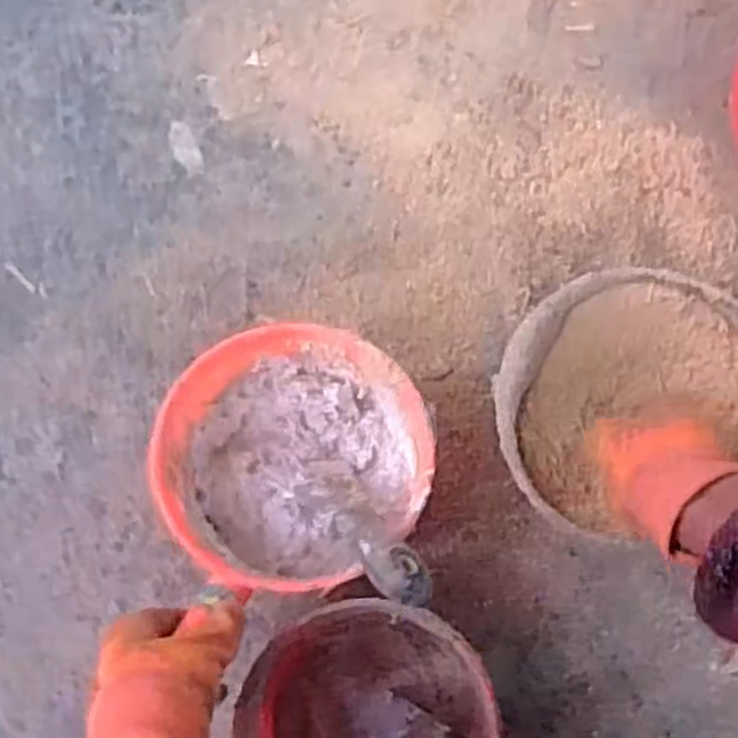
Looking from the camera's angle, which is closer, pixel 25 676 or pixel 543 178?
pixel 25 676

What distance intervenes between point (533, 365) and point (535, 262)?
0.163 meters

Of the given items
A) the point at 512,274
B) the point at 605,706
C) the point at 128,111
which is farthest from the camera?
the point at 128,111

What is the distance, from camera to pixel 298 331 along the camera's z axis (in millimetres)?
660

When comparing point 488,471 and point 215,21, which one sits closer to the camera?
point 488,471

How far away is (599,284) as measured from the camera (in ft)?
2.053

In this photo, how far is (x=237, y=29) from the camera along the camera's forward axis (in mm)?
839

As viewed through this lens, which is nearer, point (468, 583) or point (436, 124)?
point (468, 583)

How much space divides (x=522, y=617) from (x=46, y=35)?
0.663 meters

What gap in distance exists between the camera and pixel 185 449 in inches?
26.17

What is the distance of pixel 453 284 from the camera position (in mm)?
755

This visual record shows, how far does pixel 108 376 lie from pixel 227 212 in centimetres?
17.3

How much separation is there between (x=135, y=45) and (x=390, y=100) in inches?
9.21

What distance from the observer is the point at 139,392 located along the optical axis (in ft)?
2.485

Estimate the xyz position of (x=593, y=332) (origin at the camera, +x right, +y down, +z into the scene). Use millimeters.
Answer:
(170, -27, 647)

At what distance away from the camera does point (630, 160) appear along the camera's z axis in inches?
30.20

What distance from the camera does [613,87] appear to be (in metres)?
0.793

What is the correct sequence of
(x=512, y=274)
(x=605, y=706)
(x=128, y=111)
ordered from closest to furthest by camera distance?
(x=605, y=706) → (x=512, y=274) → (x=128, y=111)

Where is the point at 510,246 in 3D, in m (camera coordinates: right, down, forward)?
(0.124, -0.102, 0.758)

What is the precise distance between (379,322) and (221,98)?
0.245 m

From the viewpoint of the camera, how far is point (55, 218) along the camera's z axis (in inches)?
31.67

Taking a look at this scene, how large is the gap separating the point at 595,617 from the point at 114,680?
0.374 metres

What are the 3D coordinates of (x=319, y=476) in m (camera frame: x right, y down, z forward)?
(-0.036, 0.082, 0.658)
